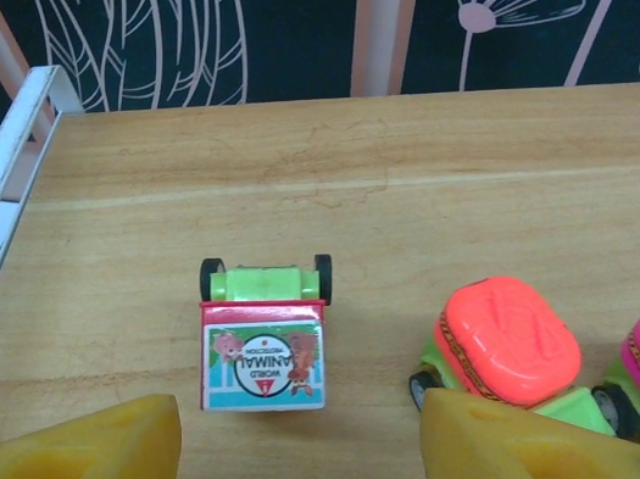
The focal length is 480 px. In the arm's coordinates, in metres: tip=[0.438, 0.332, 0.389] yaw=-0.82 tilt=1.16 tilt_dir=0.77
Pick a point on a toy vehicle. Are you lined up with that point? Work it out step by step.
Toy vehicle: pixel (263, 350)
Going straight down, the gripper lands at: (304, 472)
Offset right in the picture ~ -0.007 m
Offset up in the picture ~ 0.013 m
Picture right, in the arm's axes = (cos(yaw), sin(yaw)) = (cos(-0.82), sin(-0.82)) = (0.682, -0.731)
Picture up, in the arm's axes = (-sin(yaw), cos(yaw)) = (0.731, 0.682)
Move = offset right * picture right + offset up * picture up = -0.007 * (0.682, -0.731) + 0.013 * (0.731, 0.682) = (0.005, 0.014) m
New position = tip + move = (0.438, 0.332) + (0.005, 0.014) = (0.443, 0.346) m
Distance to move = sqrt(0.005**2 + 0.014**2) = 0.015 m
Lined up (within 0.02 m)? 0.015 < 0.02, so yes
